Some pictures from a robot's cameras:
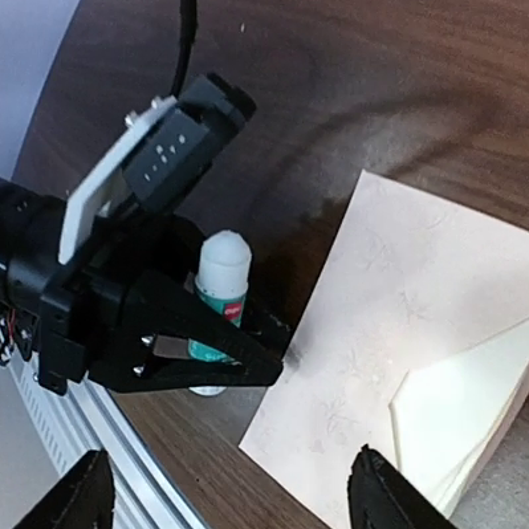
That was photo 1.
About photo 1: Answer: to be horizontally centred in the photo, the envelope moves left.
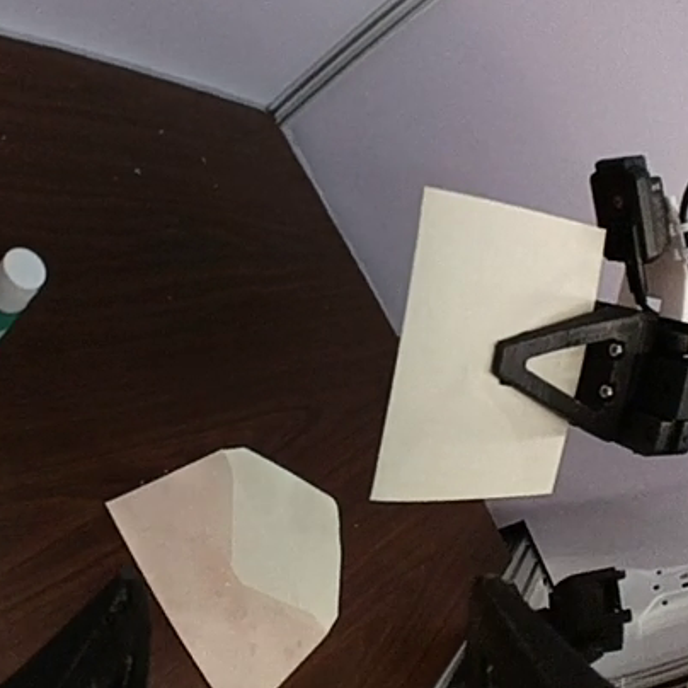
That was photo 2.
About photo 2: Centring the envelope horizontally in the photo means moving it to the right.
